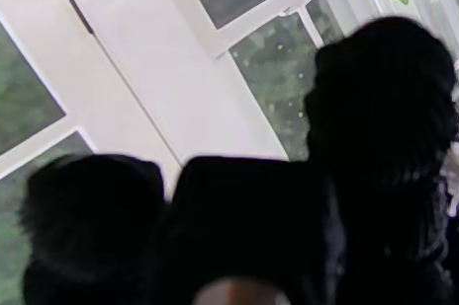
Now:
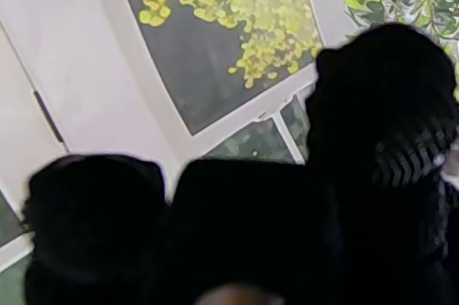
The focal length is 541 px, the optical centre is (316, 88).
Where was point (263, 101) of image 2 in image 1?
out of view
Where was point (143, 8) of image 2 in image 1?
out of view
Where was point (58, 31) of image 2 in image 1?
out of view
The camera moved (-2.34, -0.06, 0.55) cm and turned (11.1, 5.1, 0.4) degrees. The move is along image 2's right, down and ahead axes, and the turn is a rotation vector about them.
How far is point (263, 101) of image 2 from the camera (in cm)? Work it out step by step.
In image 1: out of view, so can't triangulate
Depth by eye ≈ 51.1 cm
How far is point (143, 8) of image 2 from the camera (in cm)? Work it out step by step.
In image 1: out of view, so can't triangulate
Depth by eye ≈ 41.9 cm
